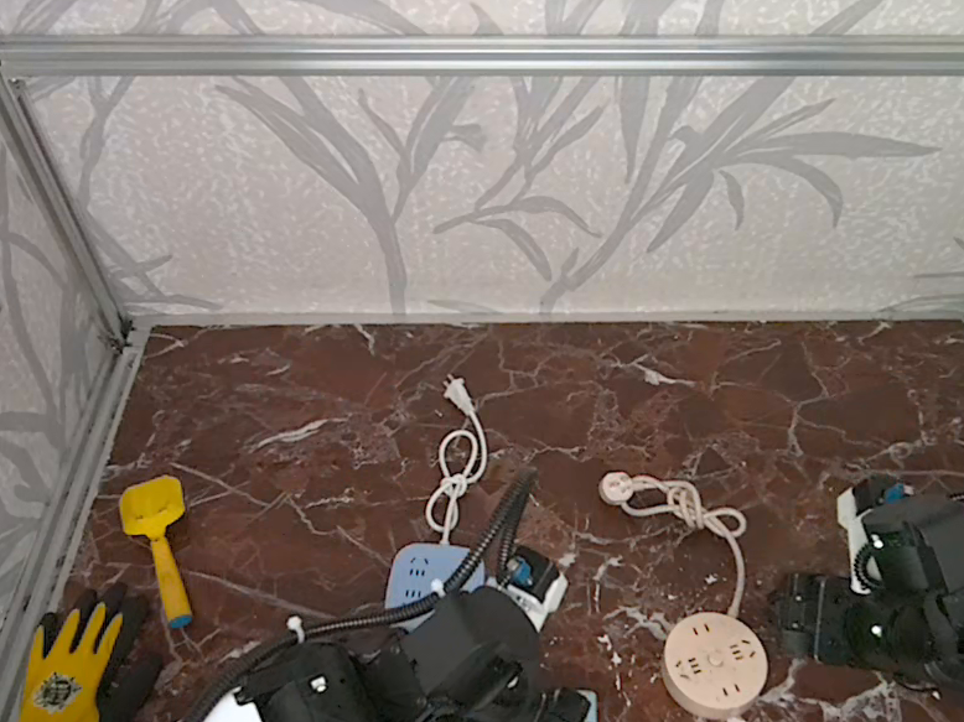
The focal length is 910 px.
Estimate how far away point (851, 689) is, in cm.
91.4
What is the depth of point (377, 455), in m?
1.104
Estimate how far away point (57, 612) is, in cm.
96.6
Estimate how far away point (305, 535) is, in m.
1.032
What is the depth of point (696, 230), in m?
1.182
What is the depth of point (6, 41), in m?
0.956
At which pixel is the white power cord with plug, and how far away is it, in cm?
(462, 453), 109.5 cm
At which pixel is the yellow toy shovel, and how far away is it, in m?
(149, 508), 1.028 m
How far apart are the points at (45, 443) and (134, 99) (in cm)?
42.8
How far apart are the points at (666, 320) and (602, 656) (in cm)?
50.6
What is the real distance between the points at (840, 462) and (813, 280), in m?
0.287
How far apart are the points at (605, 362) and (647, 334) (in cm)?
7.7
